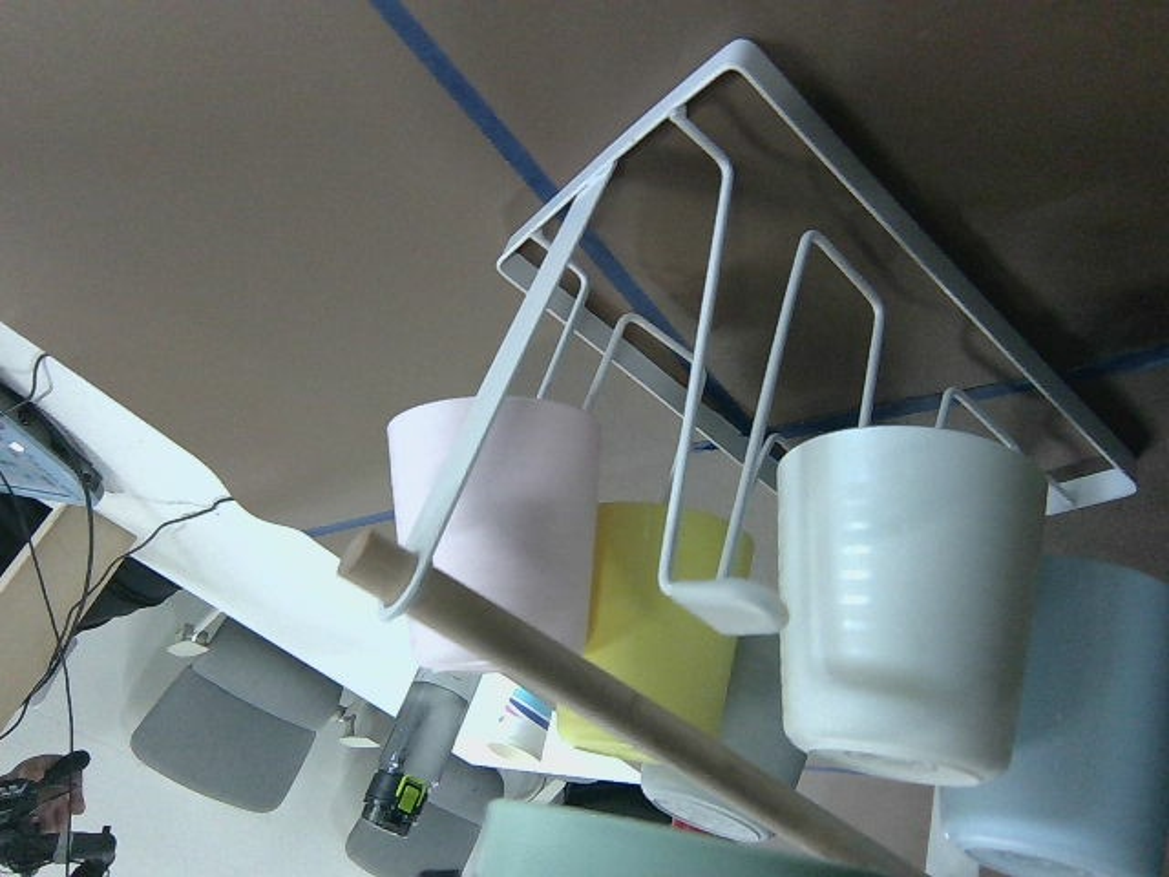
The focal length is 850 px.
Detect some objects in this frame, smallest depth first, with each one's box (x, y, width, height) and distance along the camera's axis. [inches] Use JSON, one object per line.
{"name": "wooden dowel", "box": [340, 532, 582, 345], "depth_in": 7.7}
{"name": "white cup", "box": [778, 426, 269, 360], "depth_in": 8.5}
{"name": "light blue cup", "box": [941, 557, 228, 320], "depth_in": 9.0}
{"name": "white cup", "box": [387, 398, 212, 274], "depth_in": 10.3}
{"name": "yellow cup", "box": [557, 502, 196, 260], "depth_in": 11.4}
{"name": "white metal cup rack", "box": [342, 40, 794, 833], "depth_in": 13.4}

